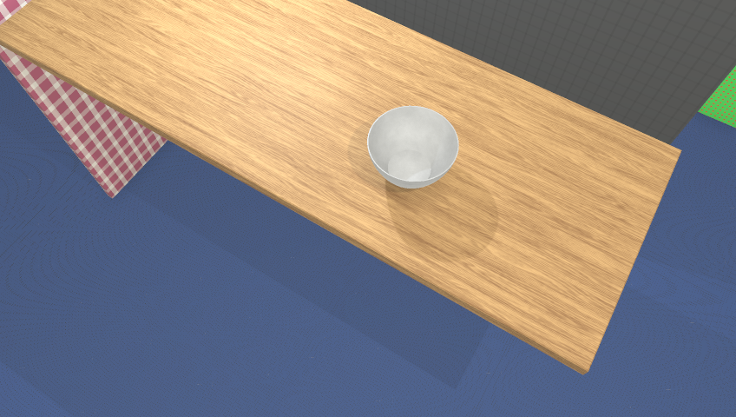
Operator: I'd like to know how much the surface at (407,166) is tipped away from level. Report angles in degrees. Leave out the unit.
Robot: 0
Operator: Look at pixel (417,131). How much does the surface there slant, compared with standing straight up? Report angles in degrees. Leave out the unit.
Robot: 28
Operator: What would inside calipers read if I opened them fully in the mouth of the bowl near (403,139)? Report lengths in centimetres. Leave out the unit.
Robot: 16.8
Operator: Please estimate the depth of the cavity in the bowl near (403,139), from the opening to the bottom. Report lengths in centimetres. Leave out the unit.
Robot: 9.1
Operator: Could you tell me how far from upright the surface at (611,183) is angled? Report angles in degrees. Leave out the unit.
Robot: 90
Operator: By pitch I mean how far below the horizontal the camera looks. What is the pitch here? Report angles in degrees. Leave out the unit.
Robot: 62
